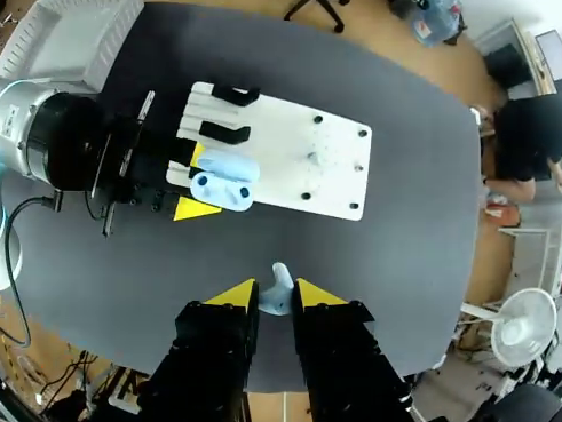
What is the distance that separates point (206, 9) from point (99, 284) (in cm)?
51.2

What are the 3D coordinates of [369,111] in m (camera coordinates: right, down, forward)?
(0.155, -0.173, 0.380)

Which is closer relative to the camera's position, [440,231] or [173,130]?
[173,130]

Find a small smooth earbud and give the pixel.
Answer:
(278,281)

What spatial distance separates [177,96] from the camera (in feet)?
1.03

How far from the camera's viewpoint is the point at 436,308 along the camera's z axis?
42.2 centimetres

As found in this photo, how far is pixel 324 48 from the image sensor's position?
364 mm

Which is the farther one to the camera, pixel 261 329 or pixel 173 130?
pixel 261 329

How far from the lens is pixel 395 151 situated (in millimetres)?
390

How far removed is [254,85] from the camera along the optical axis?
1.110 feet

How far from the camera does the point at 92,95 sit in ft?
0.92

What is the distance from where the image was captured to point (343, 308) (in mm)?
88

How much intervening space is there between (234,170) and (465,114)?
0.61 metres

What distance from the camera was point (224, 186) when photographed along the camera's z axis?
17.7cm

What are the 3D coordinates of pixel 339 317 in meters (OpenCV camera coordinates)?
(0.022, 0.040, 0.083)

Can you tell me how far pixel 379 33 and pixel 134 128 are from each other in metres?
1.79

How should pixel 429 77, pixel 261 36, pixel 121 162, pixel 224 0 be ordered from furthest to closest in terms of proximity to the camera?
pixel 429 77 → pixel 224 0 → pixel 261 36 → pixel 121 162

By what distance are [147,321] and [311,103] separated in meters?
0.43
